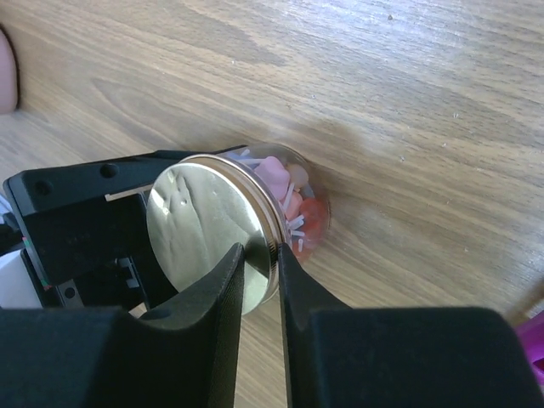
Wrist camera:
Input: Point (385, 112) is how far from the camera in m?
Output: roughly 0.164 meters
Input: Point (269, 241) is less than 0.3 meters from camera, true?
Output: yes
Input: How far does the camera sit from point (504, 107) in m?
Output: roughly 0.137 meters
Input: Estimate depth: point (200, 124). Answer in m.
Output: roughly 0.233 meters
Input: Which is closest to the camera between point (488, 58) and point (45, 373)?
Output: point (45, 373)
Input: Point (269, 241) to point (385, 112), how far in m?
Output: roughly 0.085 meters
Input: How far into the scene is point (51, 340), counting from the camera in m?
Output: roughly 0.033 meters
